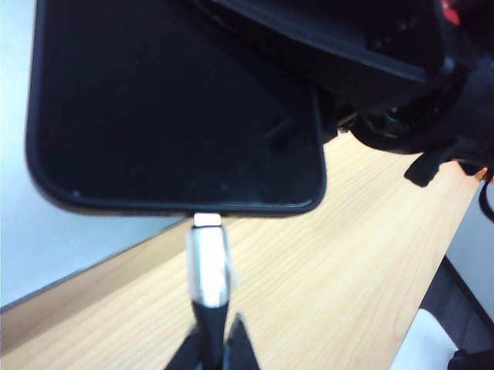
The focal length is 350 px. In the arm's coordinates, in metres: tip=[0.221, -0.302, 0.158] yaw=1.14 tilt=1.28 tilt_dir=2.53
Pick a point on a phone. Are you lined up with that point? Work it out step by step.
Phone: at (158, 115)
Where the gripper would land if it went straight down: (219, 326)
Error right in the picture ≈ -0.036 m
Error up in the picture ≈ 0.035 m
Picture right, in the arm's axes = (cos(yaw), sin(yaw)) = (cos(1.14), sin(1.14)) = (0.418, 0.909)
Picture up, in the arm's axes = (-sin(yaw), cos(yaw)) = (-0.909, 0.418)
Move = error right × picture right + error up × picture up = -0.036 × (0.418, 0.909) + 0.035 × (-0.909, 0.418) = (-0.047, -0.018) m
New position = tip + move = (0.221, -0.302) + (-0.047, -0.018) = (0.174, -0.320) m
Distance to move = √((-0.047)² + (-0.018)²) = 0.050 m
Lined up (within 0.02 m)? 0.050 ≥ 0.02, so no
